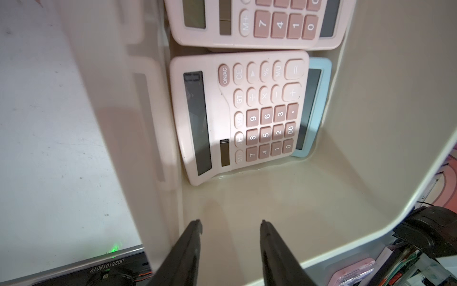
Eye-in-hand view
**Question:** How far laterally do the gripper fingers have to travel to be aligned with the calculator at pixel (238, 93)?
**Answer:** Right: 0.9 cm.

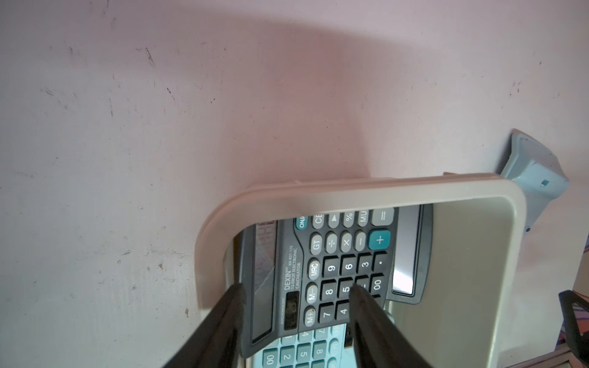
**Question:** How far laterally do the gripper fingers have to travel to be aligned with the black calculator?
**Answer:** Right: 0.8 cm.

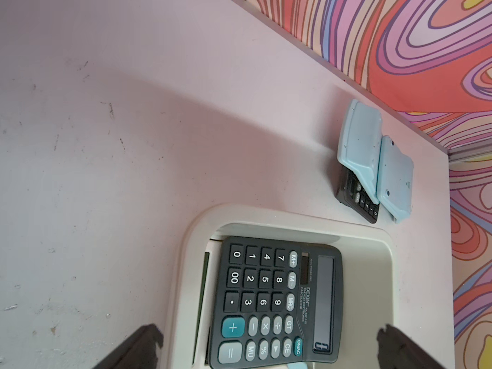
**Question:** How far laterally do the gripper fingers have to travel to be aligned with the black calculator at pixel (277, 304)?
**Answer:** Right: 1.2 cm.

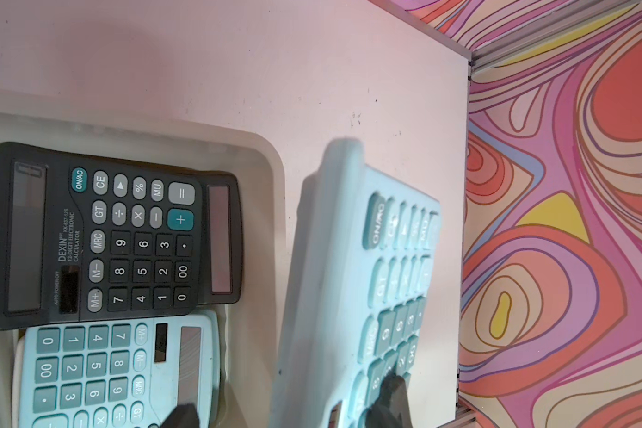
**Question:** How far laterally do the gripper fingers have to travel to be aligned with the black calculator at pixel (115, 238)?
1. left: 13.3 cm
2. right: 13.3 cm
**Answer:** 1

